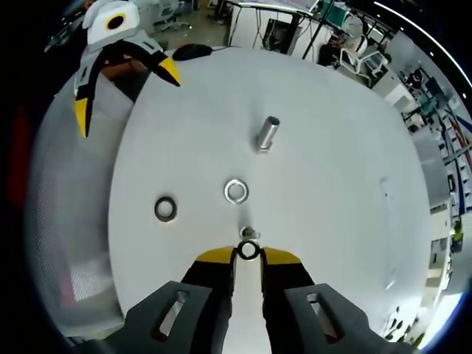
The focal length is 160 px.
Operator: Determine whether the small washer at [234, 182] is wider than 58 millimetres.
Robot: No
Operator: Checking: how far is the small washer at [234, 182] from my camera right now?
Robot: 223 millimetres
